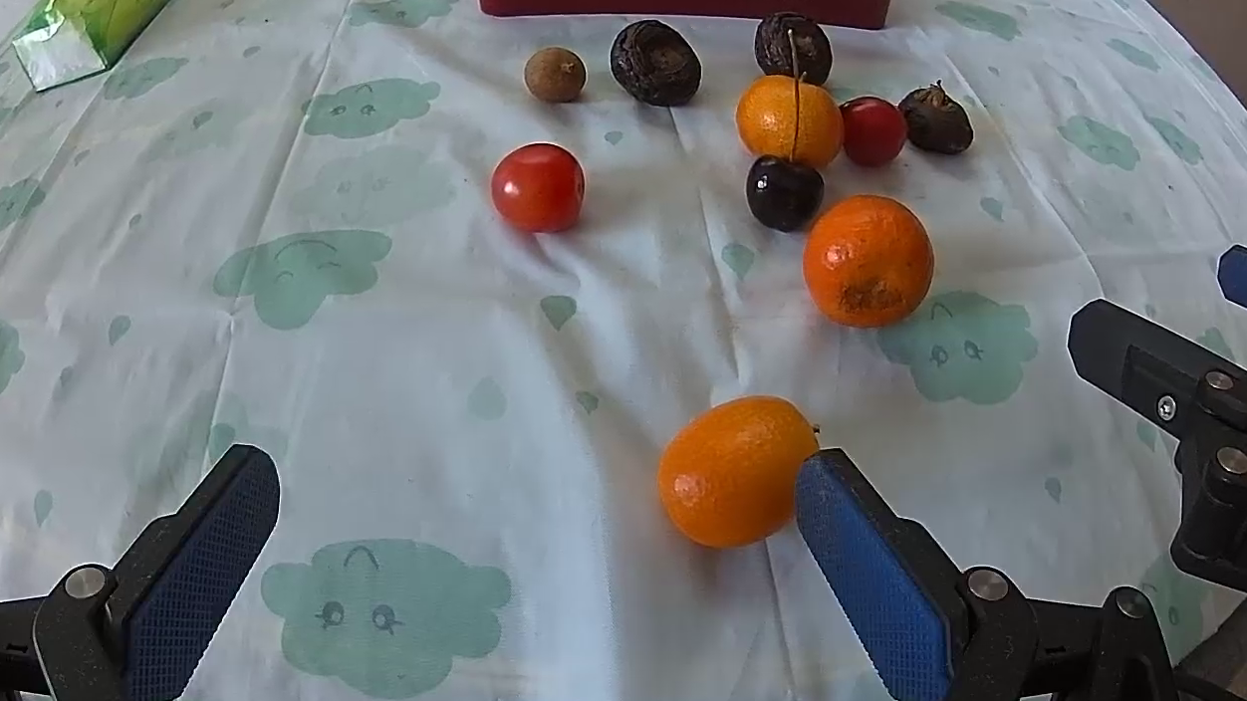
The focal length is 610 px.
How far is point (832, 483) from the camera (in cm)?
8.9
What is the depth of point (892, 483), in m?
0.147
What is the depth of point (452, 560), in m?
0.147
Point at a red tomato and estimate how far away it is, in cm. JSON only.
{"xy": [540, 184], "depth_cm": 19.7}
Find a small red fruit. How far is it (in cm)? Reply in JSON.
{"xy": [872, 125], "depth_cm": 21.0}
